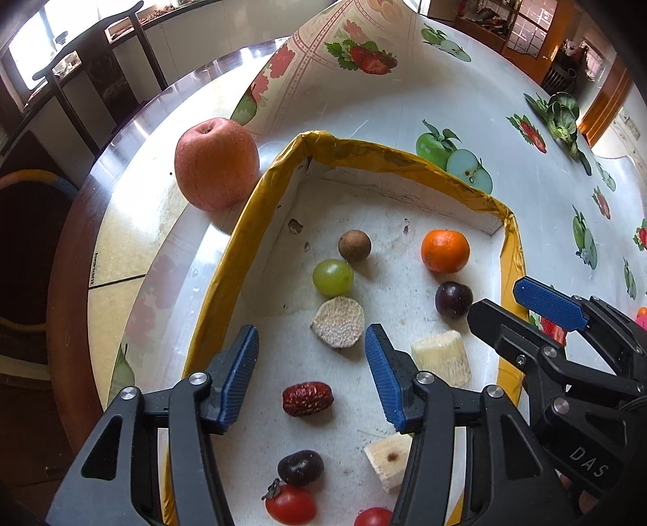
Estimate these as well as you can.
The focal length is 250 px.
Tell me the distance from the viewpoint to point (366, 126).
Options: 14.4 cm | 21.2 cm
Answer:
21.2 cm
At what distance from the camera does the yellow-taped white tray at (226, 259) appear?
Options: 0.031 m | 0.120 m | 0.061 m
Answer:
0.120 m
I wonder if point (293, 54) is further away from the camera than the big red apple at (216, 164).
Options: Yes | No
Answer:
Yes
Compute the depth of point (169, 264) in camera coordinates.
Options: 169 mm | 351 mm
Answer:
169 mm
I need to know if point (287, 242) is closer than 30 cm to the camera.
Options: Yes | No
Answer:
Yes
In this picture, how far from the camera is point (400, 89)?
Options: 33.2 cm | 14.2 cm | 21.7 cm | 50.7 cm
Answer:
21.7 cm
